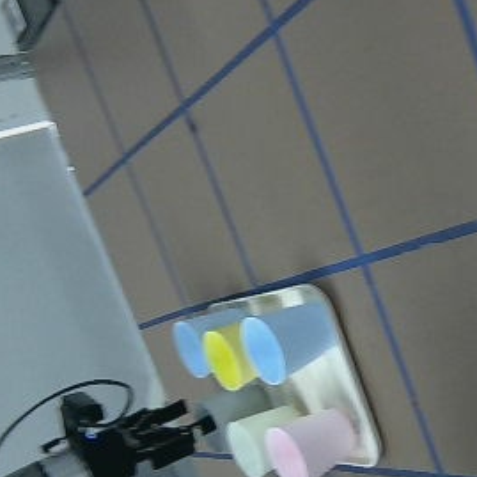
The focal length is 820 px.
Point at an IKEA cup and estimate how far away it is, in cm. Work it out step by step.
Location: (304, 447)
Edge pixels: (273, 465), (352, 426)
Size in the image = √((352 - 273)² + (465 - 426)²) = 88 px
Physical size ≈ 10.2 cm
Depth = focal length · physical size / size in the image = 820 · 10.2 / 88 = 95.0 cm
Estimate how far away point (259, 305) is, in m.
1.017
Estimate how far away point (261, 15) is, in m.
0.809
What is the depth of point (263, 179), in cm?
91.8
